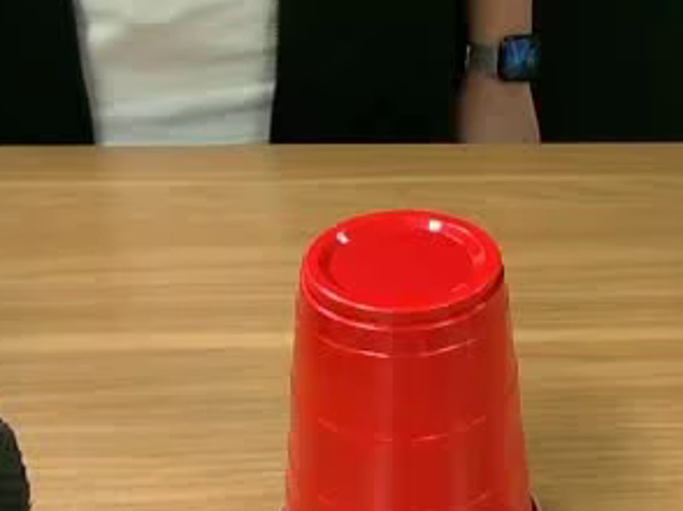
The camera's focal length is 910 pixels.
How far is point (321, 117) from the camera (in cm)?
69.9
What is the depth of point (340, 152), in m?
0.637
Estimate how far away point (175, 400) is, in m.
0.389
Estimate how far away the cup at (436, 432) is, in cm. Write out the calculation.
True span: about 7.3 cm
Edges: (291, 432), (521, 432)
Apparent span = 521 - 291 = 230 px
Depth = focal length * true span / apparent span = 910 * 7.3 / 230 = 28.9 cm
